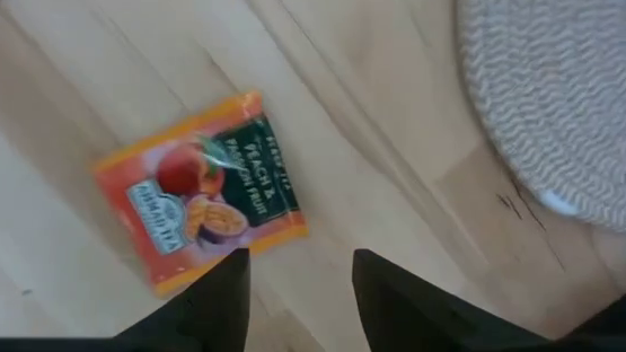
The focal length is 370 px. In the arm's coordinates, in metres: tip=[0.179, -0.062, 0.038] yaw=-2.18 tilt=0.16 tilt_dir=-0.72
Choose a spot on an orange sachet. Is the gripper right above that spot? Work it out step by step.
Orange sachet: at (201, 208)
Going straight down, the gripper lands at: (290, 216)
Error right in the image ~ -0.039 m
Error up in the image ~ 0.004 m
Image right, in the arm's axes = (cos(yaw), sin(yaw)) = (cos(-2.18), sin(-2.18)) = (-0.572, -0.820)
Image up, in the arm's axes = (-sin(yaw), cos(yaw)) = (0.820, -0.572)
Move = error right * image right + error up * image up = -0.039 * (-0.572, -0.820) + 0.004 * (0.820, -0.572) = (0.026, 0.030) m
Goal = tip + move = (0.179, -0.062) + (0.026, 0.030) = (0.205, -0.032) m
Distance to move = sqrt(0.026**2 + 0.030**2) = 0.040 m
Lined up (within 0.02 m)? 0.040 >= 0.02, so no
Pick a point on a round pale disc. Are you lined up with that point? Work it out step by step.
Round pale disc: at (560, 96)
Going straight down, the gripper lands at: (290, 216)
Error right in the image ~ 0.113 m
Error up in the image ~ 0.052 m
Image right, in the arm's axes = (cos(yaw), sin(yaw)) = (cos(-2.18), sin(-2.18)) = (-0.572, -0.820)
Image up, in the arm's axes = (-sin(yaw), cos(yaw)) = (0.820, -0.572)
Move = error right * image right + error up * image up = 0.113 * (-0.572, -0.820) + 0.052 * (0.820, -0.572) = (-0.022, -0.122) m
Goal = tip + move = (0.179, -0.062) + (-0.022, -0.122) = (0.157, -0.184) m
Distance to move = sqrt((-0.022)**2 + (-0.122)**2) = 0.124 m
Lined up (within 0.02 m)? 0.124 >= 0.02, so no
